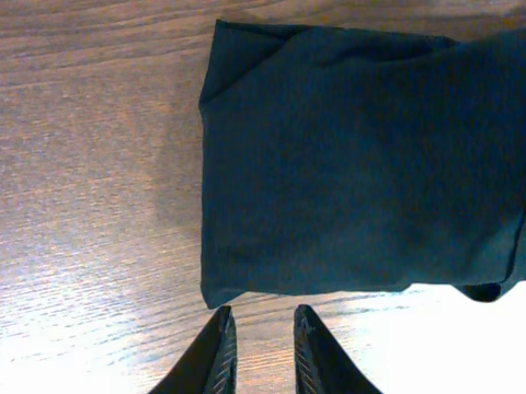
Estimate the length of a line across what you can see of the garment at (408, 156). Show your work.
True size ≈ 12.2 cm
Edge pixels: (408, 34), (408, 285)
Size in the image = 285 - 34 = 251 px
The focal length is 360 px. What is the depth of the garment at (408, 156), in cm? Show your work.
Depth = focal length · true size / size in the image = 360 · 12.2 / 251 = 17.5 cm
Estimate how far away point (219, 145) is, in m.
0.166
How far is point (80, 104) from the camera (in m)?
0.181
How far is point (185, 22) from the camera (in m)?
0.176
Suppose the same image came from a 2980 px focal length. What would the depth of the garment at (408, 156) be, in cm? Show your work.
Depth = focal length · true size / size in the image = 2980 · 12.2 / 251 = 144.8 cm
